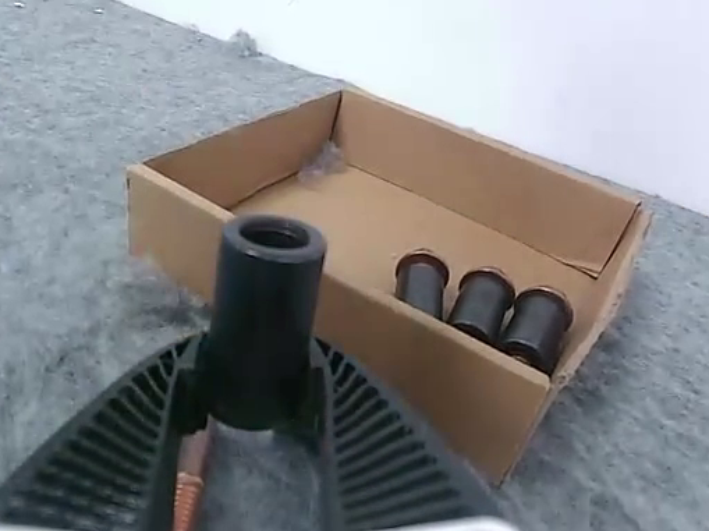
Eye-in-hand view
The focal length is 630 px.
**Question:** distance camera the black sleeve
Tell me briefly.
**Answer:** The depth of the black sleeve is 3.9 inches.

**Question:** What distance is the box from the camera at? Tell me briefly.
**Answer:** The distance between the lens and the box is 6.8 inches.

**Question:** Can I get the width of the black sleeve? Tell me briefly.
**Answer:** The span of the black sleeve from edge to edge is 0.7 inches.

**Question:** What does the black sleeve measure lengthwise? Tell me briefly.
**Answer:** From one end to the other, the black sleeve is roughly 1.4 inches.

